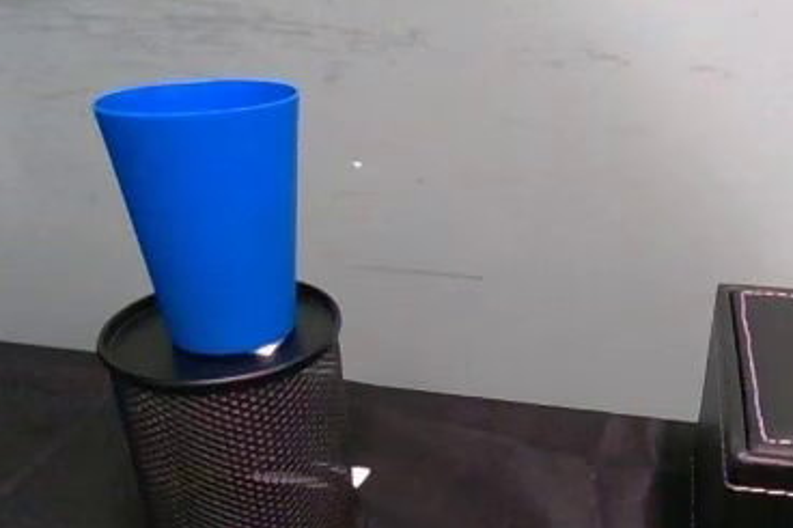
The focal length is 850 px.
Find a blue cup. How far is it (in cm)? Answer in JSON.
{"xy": [203, 151], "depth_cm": 24.6}
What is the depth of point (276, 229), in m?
0.272
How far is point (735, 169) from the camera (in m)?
0.618
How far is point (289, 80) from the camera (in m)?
0.671
